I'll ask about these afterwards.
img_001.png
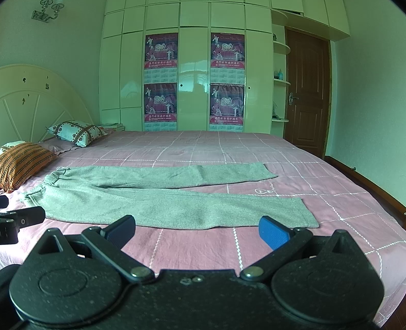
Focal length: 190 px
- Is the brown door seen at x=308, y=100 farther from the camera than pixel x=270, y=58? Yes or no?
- Yes.
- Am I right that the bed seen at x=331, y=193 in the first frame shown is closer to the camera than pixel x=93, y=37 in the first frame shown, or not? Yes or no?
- Yes.
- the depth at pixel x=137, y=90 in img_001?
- About 6.8 feet.
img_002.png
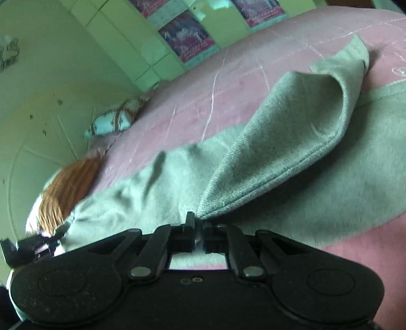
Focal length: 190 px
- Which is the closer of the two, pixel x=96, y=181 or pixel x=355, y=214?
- Pixel x=355, y=214.
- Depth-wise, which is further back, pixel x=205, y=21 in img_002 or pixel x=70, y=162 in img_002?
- Pixel x=205, y=21 in img_002.
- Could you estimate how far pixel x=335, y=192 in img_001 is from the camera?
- About 2.0 feet.
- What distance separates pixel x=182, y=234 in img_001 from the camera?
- About 1.3 feet.
